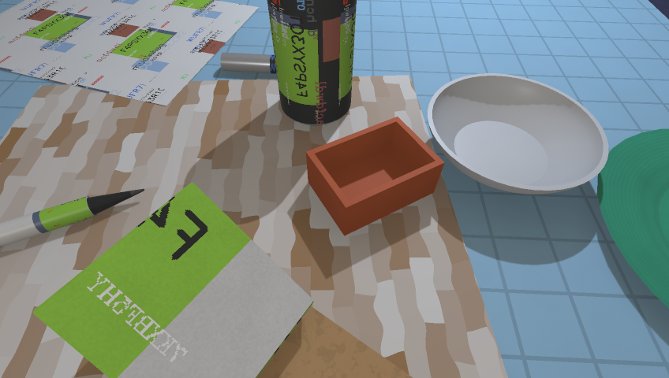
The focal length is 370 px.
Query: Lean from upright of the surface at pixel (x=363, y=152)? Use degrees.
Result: about 0 degrees
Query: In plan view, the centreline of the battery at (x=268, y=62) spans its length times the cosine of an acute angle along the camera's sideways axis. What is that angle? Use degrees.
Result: about 4 degrees
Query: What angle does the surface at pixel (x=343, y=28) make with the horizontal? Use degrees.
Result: about 90 degrees
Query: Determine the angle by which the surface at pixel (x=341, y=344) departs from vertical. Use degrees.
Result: about 90 degrees
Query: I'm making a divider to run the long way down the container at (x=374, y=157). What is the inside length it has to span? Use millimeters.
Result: about 72 mm
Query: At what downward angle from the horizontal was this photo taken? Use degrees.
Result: about 51 degrees
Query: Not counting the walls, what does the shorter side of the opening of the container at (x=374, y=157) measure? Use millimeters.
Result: about 48 mm
